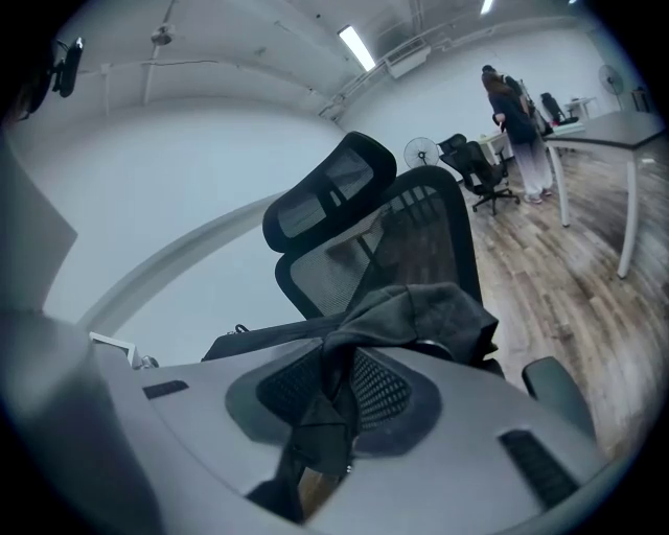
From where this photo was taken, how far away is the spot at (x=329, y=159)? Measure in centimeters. roughly 33 centimeters
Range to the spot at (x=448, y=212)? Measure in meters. roughly 0.26 meters
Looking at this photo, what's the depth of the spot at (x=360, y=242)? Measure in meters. roughly 0.36 meters
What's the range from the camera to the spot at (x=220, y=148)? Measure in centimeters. roughly 99 centimeters
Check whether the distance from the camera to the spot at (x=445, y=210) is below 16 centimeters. no
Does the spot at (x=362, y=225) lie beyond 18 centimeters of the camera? yes
